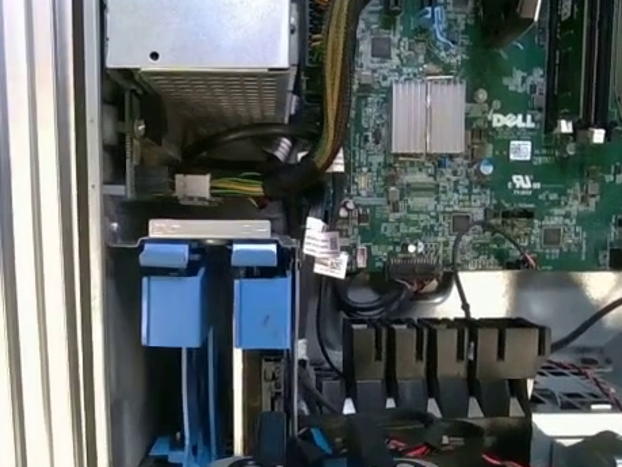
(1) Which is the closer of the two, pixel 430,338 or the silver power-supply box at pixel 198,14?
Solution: the silver power-supply box at pixel 198,14
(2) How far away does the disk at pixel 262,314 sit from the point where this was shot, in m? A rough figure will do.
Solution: 0.20 m
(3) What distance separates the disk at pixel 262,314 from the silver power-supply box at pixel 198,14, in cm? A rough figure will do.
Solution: 11 cm
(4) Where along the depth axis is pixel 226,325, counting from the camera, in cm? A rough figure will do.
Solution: 24 cm
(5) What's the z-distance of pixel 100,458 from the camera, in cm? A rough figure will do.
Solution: 18 cm
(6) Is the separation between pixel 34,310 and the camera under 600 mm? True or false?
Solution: true
